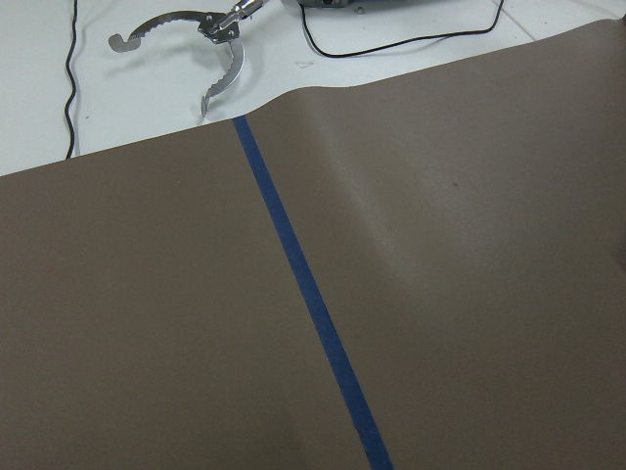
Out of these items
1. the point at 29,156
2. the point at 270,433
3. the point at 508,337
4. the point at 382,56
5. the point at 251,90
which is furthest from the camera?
the point at 382,56

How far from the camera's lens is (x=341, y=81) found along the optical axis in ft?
1.74

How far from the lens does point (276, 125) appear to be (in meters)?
0.34

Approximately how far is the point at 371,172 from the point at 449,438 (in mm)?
173

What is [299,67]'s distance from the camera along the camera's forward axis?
0.54 meters

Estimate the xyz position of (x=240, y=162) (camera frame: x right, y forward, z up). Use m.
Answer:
(-0.052, 0.322, 0.054)

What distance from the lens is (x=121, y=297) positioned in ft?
0.87

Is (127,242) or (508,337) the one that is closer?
(508,337)

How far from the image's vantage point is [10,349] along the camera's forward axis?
9.74 inches

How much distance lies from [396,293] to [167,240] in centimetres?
14.5

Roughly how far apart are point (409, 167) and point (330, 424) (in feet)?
0.59

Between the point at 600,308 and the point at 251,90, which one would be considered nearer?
the point at 600,308

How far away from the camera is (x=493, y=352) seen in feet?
0.81

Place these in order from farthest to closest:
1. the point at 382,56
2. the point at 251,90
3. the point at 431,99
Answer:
the point at 382,56
the point at 251,90
the point at 431,99

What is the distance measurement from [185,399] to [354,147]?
0.656 feet

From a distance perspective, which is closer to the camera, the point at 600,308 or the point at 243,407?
the point at 243,407

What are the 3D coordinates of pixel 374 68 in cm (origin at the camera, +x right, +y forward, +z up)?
(7.3, 54.6, 20.3)

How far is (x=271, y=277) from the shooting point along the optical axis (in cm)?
27.2

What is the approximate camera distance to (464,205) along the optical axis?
0.30m

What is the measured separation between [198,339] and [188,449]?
0.06 m

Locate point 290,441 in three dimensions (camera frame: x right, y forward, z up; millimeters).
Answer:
(-11, 223, -99)

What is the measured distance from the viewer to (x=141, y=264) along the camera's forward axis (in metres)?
0.28

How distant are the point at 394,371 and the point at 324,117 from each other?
19.4 cm
